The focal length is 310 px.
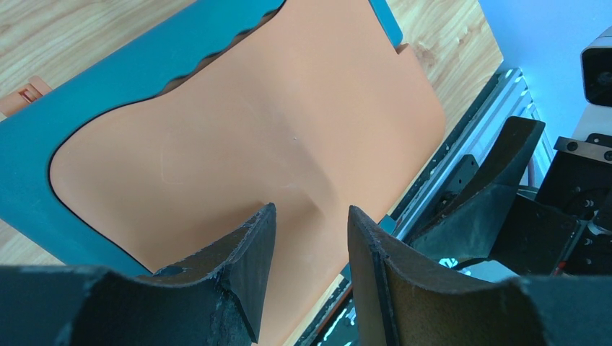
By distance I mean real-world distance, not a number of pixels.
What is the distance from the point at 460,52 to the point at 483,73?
6.1 cm

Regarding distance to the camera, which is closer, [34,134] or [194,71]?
[34,134]

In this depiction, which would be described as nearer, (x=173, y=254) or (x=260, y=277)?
(x=260, y=277)

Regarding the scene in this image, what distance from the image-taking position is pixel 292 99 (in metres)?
0.15

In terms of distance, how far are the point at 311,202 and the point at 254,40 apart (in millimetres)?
84

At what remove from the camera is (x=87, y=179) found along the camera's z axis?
0.11 meters

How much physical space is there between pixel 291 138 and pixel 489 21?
1.699 feet

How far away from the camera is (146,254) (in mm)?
125

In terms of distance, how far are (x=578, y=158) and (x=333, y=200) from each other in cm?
16.0

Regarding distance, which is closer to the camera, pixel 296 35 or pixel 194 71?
pixel 194 71

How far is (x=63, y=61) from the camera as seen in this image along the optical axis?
0.23 meters

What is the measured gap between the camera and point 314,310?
34.8 centimetres

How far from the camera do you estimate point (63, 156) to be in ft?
0.36

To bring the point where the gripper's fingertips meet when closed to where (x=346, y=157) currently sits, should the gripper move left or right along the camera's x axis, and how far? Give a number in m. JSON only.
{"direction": "right", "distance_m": 0.021}

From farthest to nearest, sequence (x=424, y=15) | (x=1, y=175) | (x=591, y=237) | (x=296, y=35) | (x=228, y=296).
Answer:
(x=424, y=15) > (x=591, y=237) > (x=296, y=35) > (x=1, y=175) > (x=228, y=296)

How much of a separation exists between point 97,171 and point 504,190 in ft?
0.73

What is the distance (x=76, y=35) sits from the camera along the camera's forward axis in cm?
23.3

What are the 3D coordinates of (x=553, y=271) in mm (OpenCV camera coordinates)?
(145, 57, 185)

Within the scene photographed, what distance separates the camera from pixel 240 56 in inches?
5.54

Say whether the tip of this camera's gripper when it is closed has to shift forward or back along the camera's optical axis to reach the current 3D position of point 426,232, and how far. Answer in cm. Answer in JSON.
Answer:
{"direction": "forward", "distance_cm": 3.8}

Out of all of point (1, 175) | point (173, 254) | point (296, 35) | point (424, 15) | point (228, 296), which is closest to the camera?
point (228, 296)

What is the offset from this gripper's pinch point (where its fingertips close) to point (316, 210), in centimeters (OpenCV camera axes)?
(0.4, 0.1, 1.5)

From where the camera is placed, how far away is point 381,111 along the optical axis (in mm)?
185

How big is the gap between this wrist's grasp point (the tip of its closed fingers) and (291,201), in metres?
0.01

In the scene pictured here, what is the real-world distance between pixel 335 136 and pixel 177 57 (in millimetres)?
85

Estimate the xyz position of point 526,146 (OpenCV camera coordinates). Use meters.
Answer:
(0.136, -0.019, 0.195)

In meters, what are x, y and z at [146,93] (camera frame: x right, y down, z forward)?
(-0.065, -0.033, 0.122)
